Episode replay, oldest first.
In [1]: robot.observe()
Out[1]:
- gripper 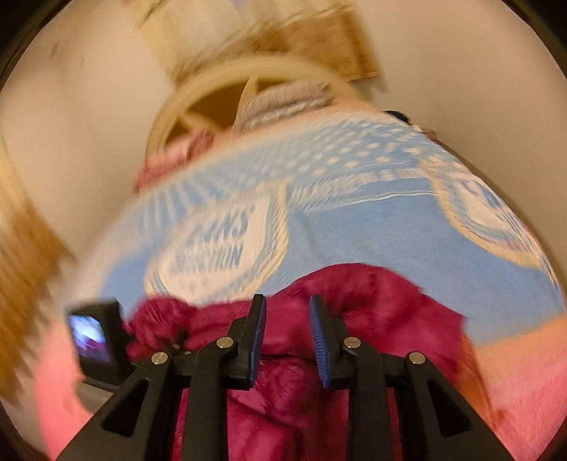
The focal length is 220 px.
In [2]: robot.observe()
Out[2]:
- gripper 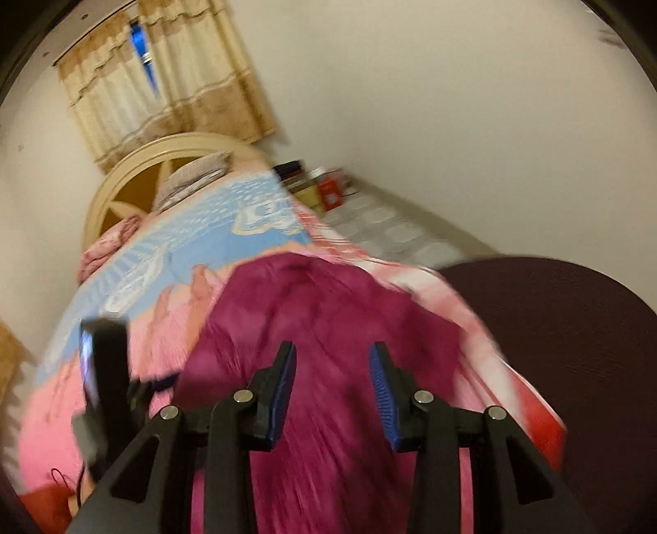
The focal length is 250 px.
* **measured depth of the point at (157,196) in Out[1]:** 34.6 inches
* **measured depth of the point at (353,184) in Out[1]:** 15.0 inches
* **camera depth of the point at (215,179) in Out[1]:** 27.2 inches
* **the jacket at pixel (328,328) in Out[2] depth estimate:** 7.3 inches
